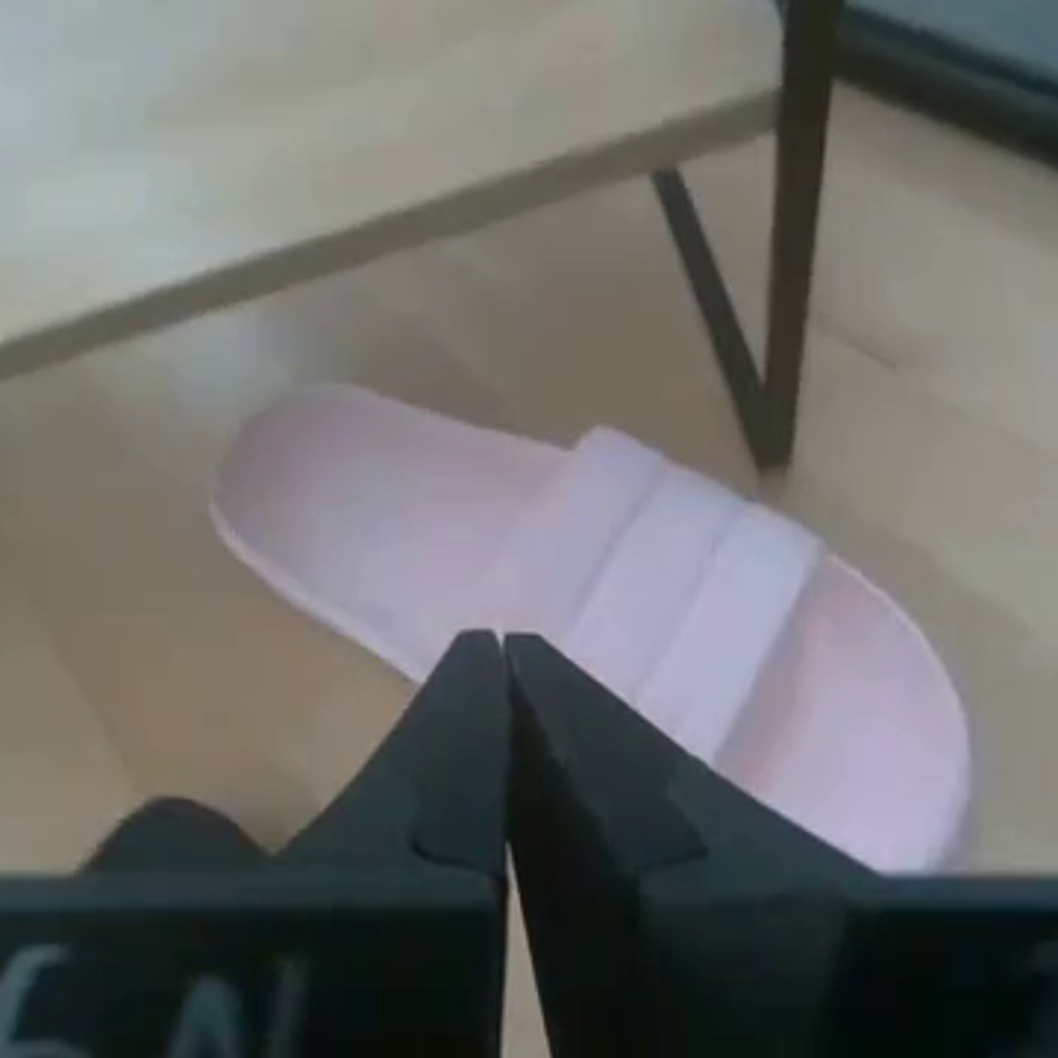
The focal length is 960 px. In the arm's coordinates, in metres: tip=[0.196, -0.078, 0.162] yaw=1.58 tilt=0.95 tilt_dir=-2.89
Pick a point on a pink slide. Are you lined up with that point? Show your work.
Pink slide: pixel (430, 527)
Where the gripper would land if lowered straight down: (680, 934)
Error right in the image ≈ -0.063 m
Error up in the image ≈ 0.128 m
Image right, in the arm's axes = (cos(yaw), sin(yaw)) = (cos(1.58), sin(1.58)) = (-0.009, 1.000)
Image up, in the arm's axes = (-sin(yaw), cos(yaw)) = (-1.000, -0.009)
Move = error right × image right + error up × image up = -0.063 × (-0.009, 1.000) + 0.128 × (-1.000, -0.009) = (-0.127, -0.064) m
New position = tip + move = (0.196, -0.078) + (-0.127, -0.064) = (0.069, -0.142) m
Length of the move = √((-0.127)² + (-0.064)²) = 0.142 m
Lined up (within 0.02 m)? 0.142 ≥ 0.02, so no
